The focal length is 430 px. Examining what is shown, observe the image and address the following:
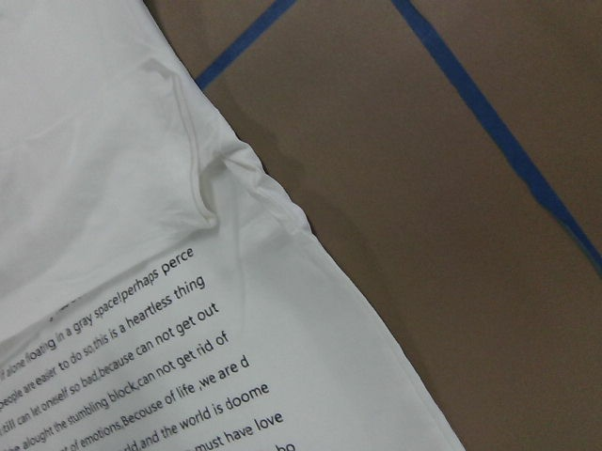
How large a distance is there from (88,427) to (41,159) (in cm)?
23.3

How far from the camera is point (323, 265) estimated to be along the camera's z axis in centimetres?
28.7

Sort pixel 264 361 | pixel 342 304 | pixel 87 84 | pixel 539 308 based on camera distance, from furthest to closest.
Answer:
pixel 87 84
pixel 264 361
pixel 342 304
pixel 539 308

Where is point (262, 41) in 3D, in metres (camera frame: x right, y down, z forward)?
(-0.026, -0.121, 0.288)

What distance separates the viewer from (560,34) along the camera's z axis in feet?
0.749

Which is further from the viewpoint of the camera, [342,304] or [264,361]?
[264,361]

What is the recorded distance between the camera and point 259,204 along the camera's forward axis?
0.966 ft

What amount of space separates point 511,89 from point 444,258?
10.2 centimetres

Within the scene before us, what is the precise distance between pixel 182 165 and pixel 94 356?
18.5 centimetres

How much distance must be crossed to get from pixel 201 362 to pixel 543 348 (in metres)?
0.229

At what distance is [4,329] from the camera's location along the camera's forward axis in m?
0.394

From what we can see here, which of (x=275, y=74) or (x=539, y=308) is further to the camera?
(x=275, y=74)

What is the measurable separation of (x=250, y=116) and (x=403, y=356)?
0.614 ft

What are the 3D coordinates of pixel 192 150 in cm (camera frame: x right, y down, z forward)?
(-7.7, -5.1, 30.4)

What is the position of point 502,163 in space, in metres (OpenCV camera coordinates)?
(0.112, -0.034, 0.244)

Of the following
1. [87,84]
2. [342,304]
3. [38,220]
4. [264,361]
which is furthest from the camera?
[38,220]

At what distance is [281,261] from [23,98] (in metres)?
0.266

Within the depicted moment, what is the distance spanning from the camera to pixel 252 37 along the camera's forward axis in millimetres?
290

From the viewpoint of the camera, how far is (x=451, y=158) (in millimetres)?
253

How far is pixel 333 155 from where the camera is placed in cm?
27.8

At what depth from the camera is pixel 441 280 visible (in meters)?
0.262

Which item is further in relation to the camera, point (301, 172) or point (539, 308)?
point (301, 172)

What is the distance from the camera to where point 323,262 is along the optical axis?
28.7cm
